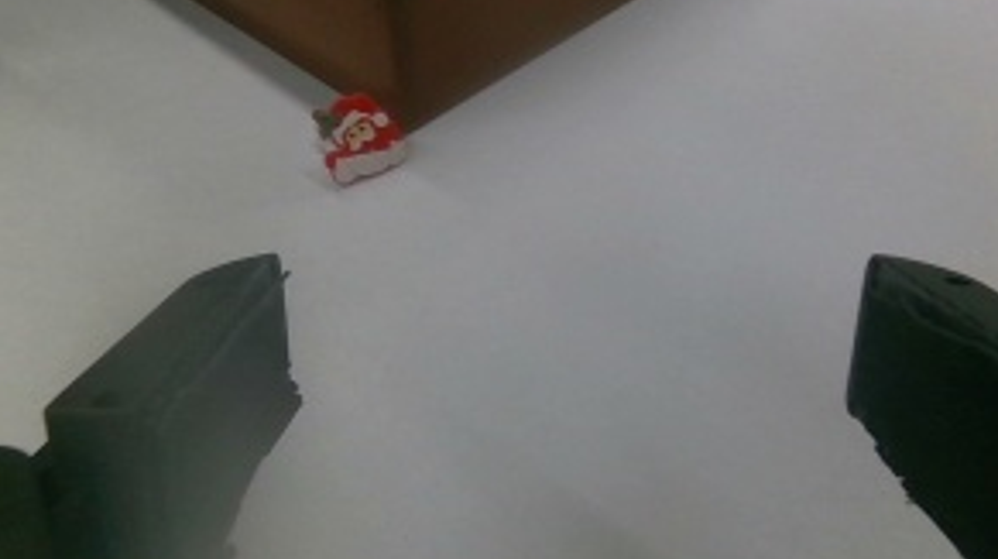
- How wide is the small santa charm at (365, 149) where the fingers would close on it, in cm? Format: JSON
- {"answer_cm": 2.1}
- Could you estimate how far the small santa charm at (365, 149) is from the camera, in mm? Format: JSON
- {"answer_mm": 221}
